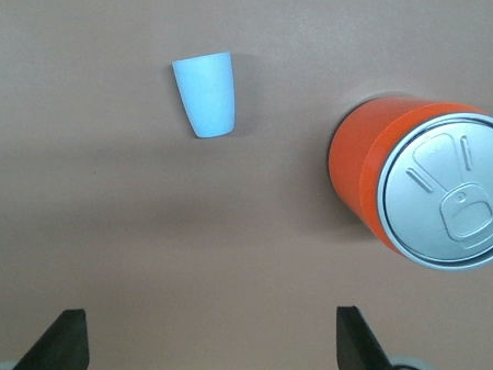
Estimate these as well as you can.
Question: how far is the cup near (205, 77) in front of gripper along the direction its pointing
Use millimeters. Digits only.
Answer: 385

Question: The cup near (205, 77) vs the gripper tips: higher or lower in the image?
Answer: higher

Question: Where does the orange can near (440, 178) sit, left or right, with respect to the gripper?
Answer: right

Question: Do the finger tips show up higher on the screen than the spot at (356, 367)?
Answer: yes

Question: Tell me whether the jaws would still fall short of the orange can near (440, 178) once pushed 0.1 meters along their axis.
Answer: yes

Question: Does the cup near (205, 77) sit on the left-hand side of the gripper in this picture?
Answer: yes

